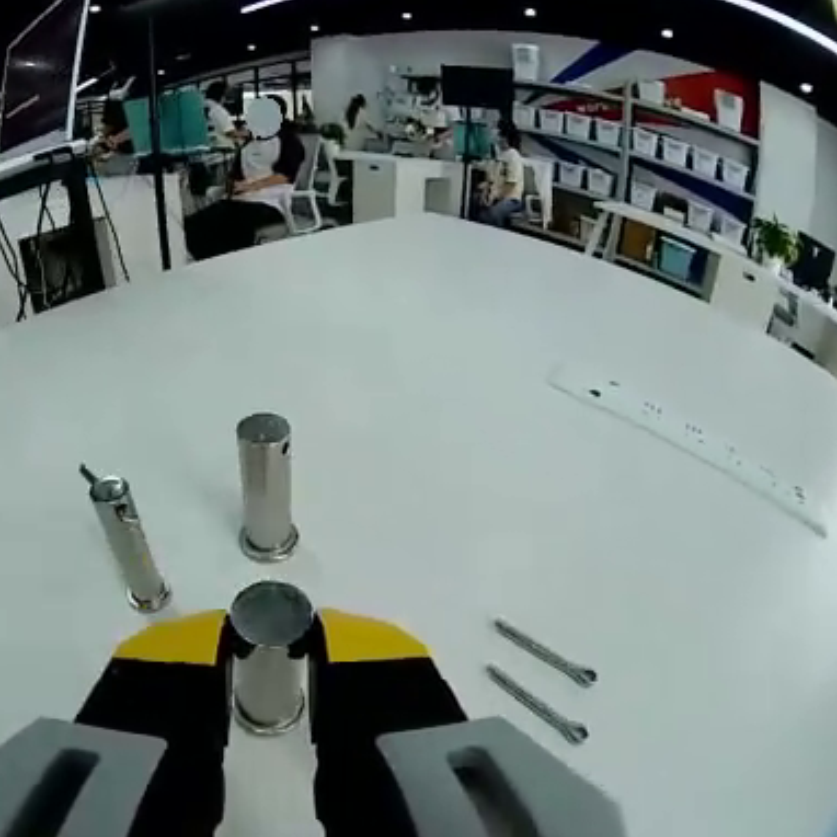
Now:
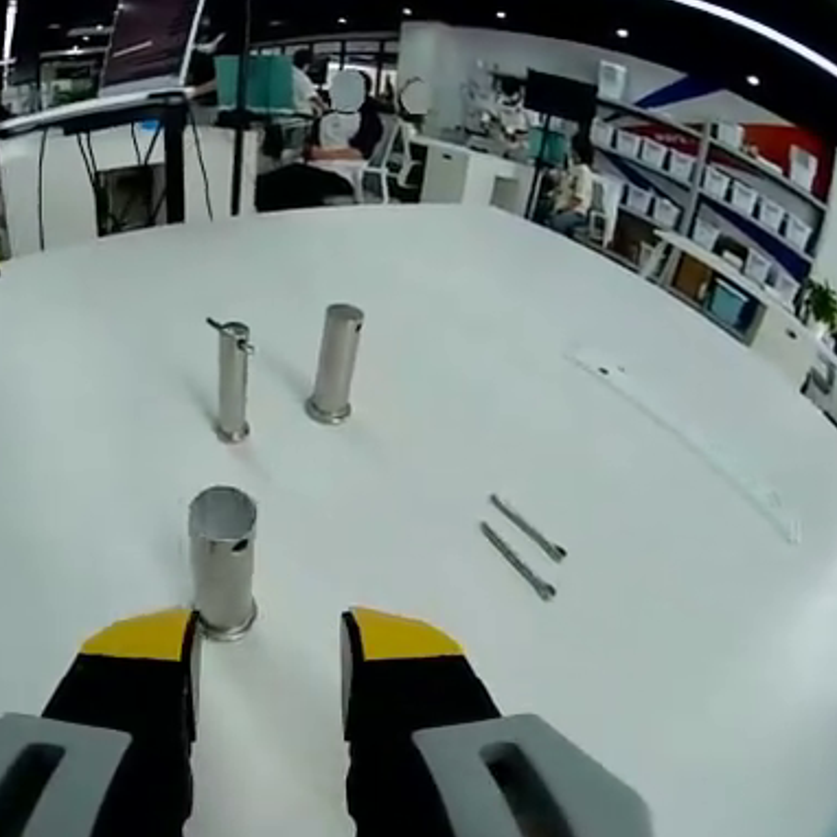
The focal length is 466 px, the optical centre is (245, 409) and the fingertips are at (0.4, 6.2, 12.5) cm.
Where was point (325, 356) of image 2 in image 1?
[251, 480]
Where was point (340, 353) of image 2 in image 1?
[271, 478]
